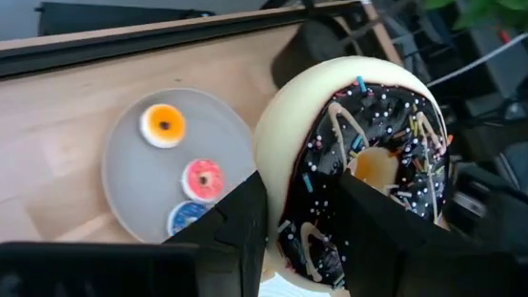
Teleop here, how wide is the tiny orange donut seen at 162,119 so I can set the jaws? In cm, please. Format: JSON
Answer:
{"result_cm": 4.8}
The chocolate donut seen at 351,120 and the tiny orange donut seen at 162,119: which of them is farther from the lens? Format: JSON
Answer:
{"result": "tiny orange donut"}
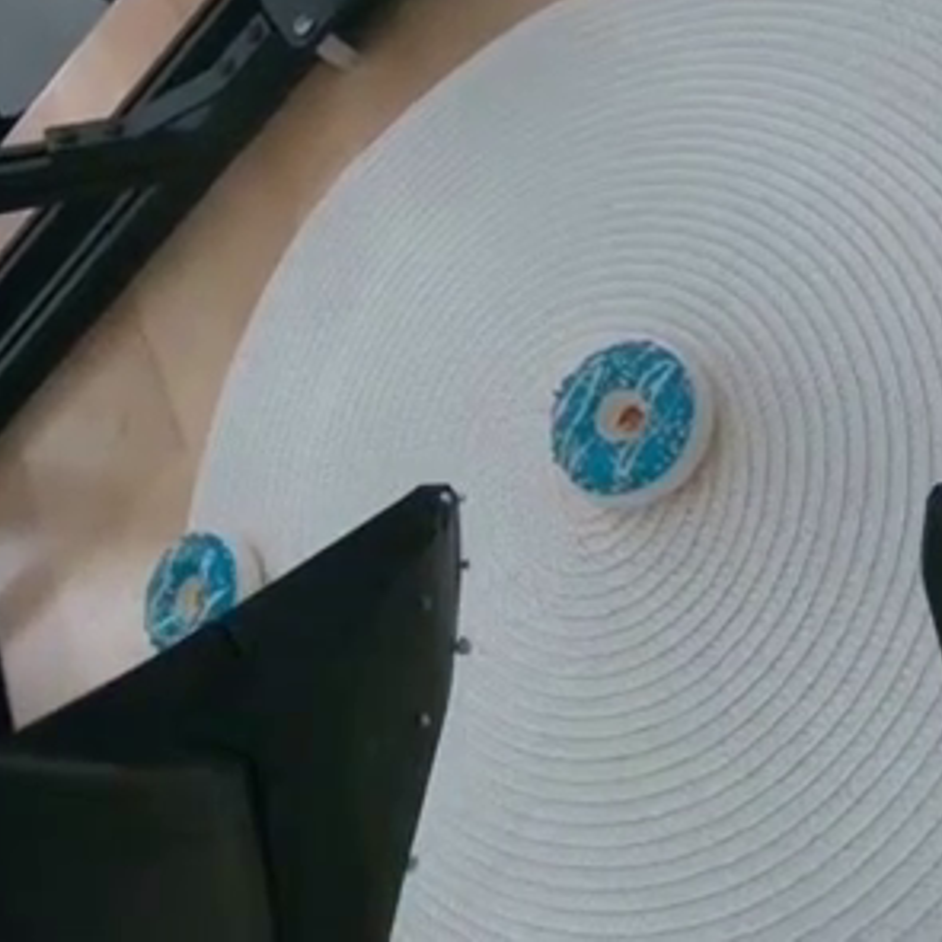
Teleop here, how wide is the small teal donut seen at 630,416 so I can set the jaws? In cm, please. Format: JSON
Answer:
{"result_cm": 4.7}
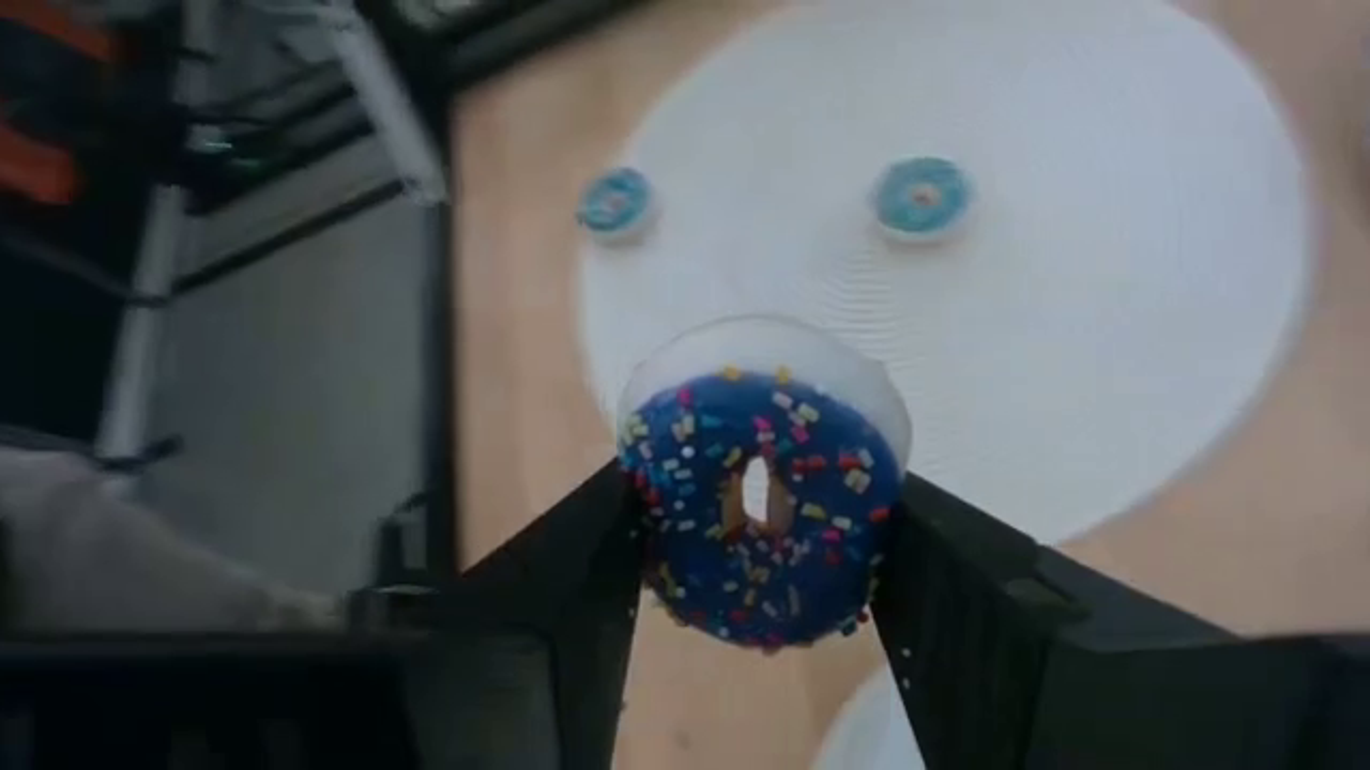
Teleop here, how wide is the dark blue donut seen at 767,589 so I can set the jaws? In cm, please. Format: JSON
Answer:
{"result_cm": 3.7}
